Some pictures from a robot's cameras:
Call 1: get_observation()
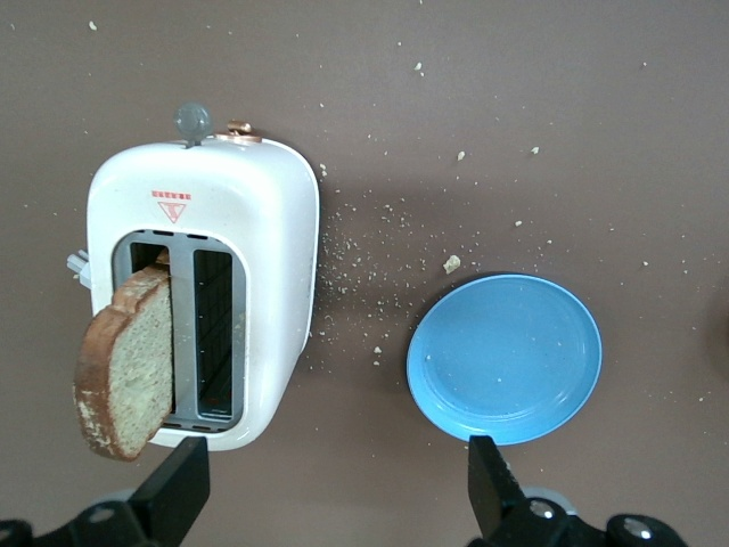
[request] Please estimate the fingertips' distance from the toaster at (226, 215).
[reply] 16.4 centimetres
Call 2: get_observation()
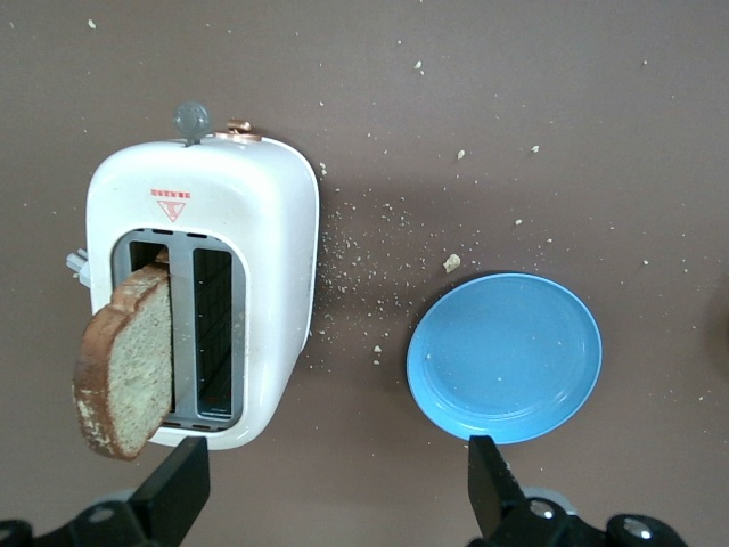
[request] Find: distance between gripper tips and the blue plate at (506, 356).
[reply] 34.4 centimetres
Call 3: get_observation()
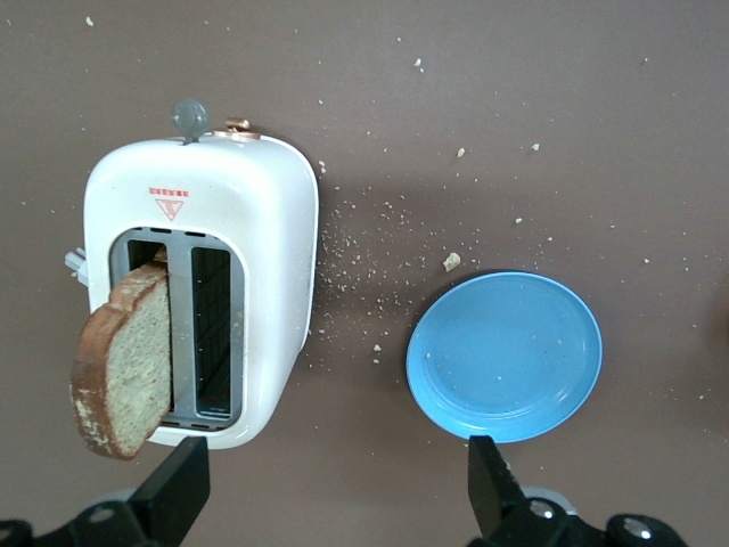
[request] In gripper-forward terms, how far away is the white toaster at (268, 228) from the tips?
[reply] 12.0 centimetres
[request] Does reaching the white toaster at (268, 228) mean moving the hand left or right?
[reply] Left
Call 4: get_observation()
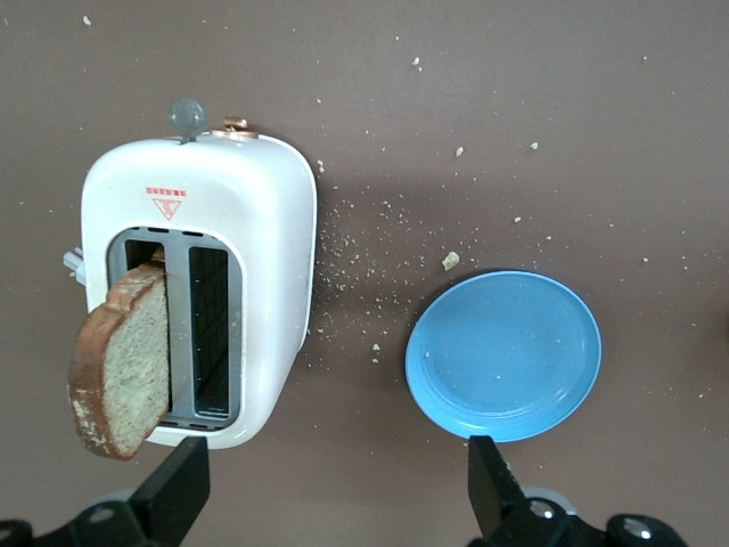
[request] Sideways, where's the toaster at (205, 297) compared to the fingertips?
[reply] 10.4 centimetres left
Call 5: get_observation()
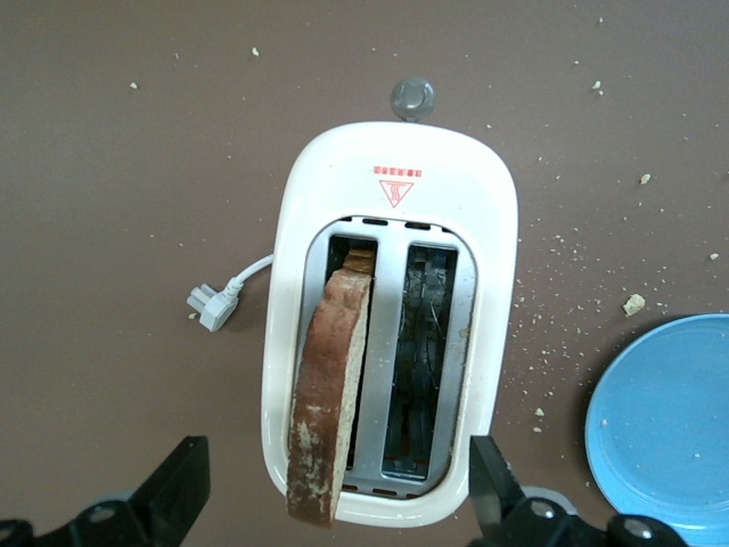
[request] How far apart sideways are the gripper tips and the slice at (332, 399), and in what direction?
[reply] 0.3 centimetres left
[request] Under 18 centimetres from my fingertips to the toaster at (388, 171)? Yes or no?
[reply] Yes
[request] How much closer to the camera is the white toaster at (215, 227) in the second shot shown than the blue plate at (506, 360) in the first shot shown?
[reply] 20.0 centimetres
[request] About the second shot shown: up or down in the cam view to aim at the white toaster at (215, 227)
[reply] Up
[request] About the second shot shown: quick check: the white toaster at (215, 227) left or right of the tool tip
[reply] Left
